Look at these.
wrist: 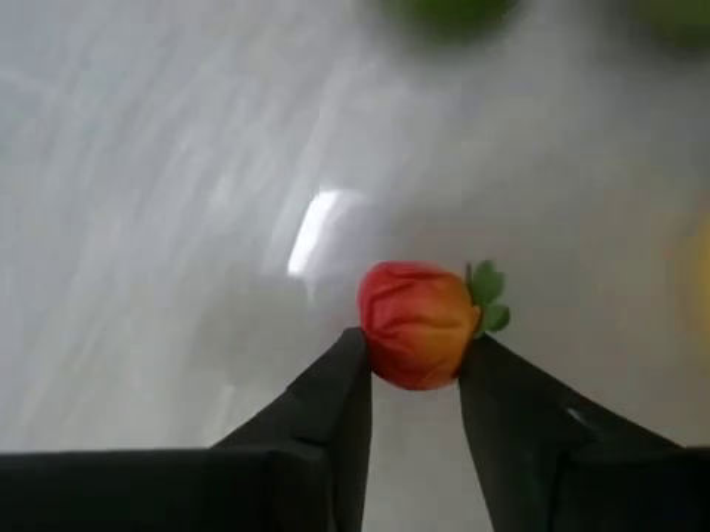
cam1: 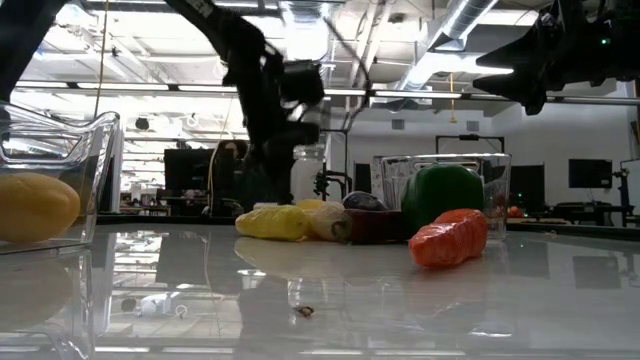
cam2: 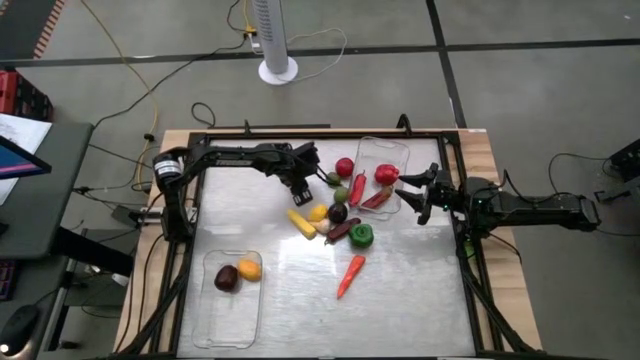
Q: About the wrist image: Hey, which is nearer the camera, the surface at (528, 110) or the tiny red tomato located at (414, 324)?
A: the tiny red tomato located at (414, 324)
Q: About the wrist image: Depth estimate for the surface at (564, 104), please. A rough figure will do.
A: roughly 0.15 meters
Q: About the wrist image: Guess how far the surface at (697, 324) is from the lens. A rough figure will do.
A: roughly 0.15 meters
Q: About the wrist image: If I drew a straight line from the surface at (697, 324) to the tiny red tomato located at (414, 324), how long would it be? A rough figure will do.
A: roughly 0.11 meters
